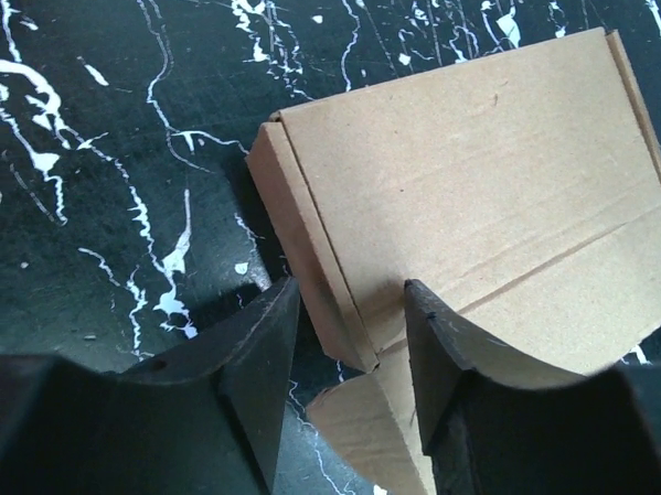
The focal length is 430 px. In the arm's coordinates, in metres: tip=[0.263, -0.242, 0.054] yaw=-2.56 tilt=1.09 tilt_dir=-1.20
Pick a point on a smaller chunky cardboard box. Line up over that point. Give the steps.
Smaller chunky cardboard box: pixel (501, 180)
Going straight down, the gripper lands at: (349, 290)
Offset right in the picture: about 0.061 m
Offset up in the picture: about 0.045 m
Picture right, in the arm's axes = (cos(yaw), sin(yaw)) = (cos(-2.56), sin(-2.56)) = (-0.836, -0.549)
Picture up, in the arm's axes = (-sin(yaw), cos(yaw)) = (0.549, -0.836)
Move = offset right * picture right + offset up * picture up = 0.061 * (-0.836, -0.549) + 0.045 * (0.549, -0.836) = (-0.026, -0.071) m
New position = tip + move = (0.263, -0.242) + (-0.026, -0.071) = (0.237, -0.313) m
Distance to move = sqrt((-0.026)^2 + (-0.071)^2) = 0.076 m
Lined up to begin with (within 0.02 m)? 0.076 >= 0.02, so no
